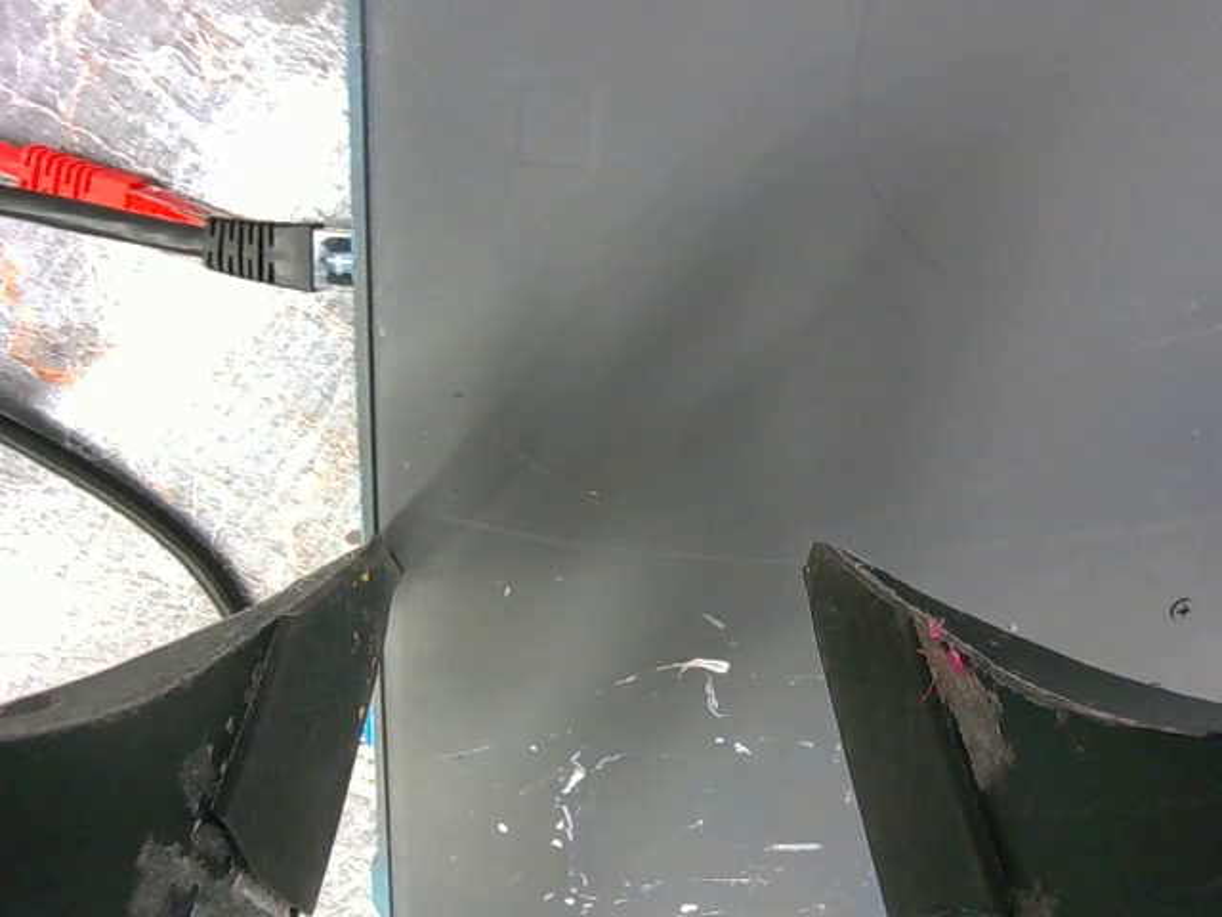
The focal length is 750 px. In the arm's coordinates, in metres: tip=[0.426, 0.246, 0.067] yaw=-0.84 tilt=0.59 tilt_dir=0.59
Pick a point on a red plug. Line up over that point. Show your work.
Red plug: pixel (44, 170)
Where the gripper would land: (592, 540)
Offset right in the image ≈ -0.115 m
Offset up in the image ≈ 0.077 m
Image right, in the arm's axes = (cos(yaw), sin(yaw)) = (cos(-0.84), sin(-0.84)) = (0.667, -0.745)
Image up, in the arm's axes = (-sin(yaw), cos(yaw)) = (0.745, 0.667)
Move = offset right × image right + offset up × image up = -0.115 × (0.667, -0.745) + 0.077 × (0.745, 0.667) = (-0.019, 0.137) m
Goal = tip + move = (0.426, 0.246) + (-0.019, 0.137) = (0.407, 0.383) m
Distance to move = √((-0.019)² + 0.137²) = 0.138 m
Lined up before the move (within 0.02 m)? 0.138 ≥ 0.02, so no
